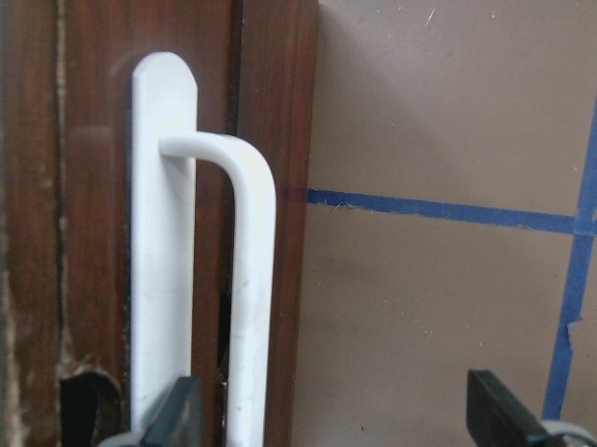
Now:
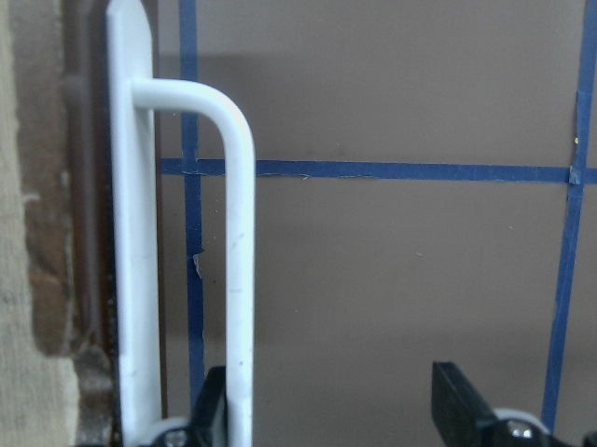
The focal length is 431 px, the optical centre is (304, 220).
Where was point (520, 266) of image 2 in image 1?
out of view
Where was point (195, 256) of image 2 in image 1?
[570, 324]
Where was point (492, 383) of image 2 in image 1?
out of view
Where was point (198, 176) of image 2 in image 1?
[591, 237]
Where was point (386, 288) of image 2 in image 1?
out of view
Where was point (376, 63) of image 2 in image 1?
out of view
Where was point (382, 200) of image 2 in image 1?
out of view
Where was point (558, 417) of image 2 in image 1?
out of view
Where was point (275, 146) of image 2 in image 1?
out of view
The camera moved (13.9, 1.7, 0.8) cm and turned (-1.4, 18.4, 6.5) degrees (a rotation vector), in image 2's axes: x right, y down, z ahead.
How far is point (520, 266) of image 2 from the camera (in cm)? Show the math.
Match in image 1: out of view, so can't triangulate
Depth by eye ≈ 27.7 cm
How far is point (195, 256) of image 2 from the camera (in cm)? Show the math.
Match in image 1: (570, 324)
Lens distortion: small
With the camera's turn undone = (570, 324) rotated by (1.4, -18.4, -6.5) degrees = (413, 281)
Disparity in x = 413 − 195 = 218 px
Pixels from centre = 413 − 304 = 109 px
Depth = (focal length × move right − pixels from centre × move ahead) ÷ disparity = (431 × 13.9 − 109 × 0.8) ÷ 218 = (5990.9 − 87.2) ÷ 218 = 5903.7 ÷ 218 = 27.1 cm
